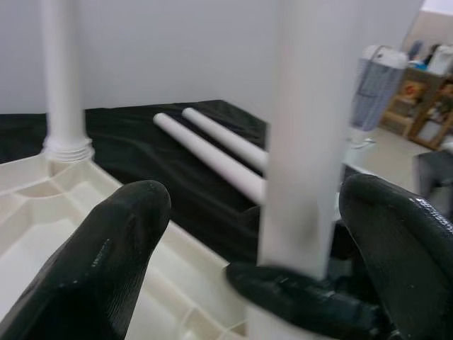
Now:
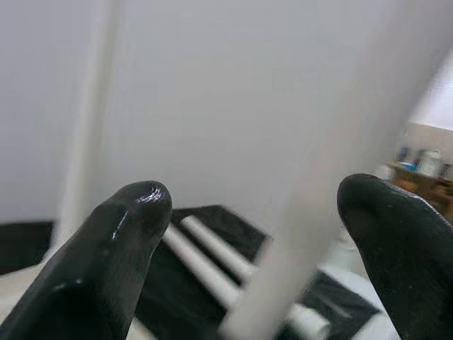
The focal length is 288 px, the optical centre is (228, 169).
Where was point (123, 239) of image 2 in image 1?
on the gripper
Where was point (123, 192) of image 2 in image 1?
on the gripper
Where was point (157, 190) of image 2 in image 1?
on the gripper
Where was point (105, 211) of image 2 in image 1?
on the gripper
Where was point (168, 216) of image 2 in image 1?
on the gripper
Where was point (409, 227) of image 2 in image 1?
on the gripper
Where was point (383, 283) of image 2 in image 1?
on the gripper
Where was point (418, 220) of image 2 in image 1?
on the gripper
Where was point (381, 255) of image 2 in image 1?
on the gripper
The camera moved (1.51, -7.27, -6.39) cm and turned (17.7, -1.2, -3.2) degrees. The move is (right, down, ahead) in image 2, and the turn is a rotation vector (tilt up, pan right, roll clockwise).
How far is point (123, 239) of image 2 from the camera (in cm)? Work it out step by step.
Same point in image 1: it moves with the camera, so can't triangulate
Estimated depth ≈ 6.5 cm
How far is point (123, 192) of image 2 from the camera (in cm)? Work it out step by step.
Same point in image 1: it moves with the camera, so can't triangulate
Estimated depth ≈ 8.4 cm
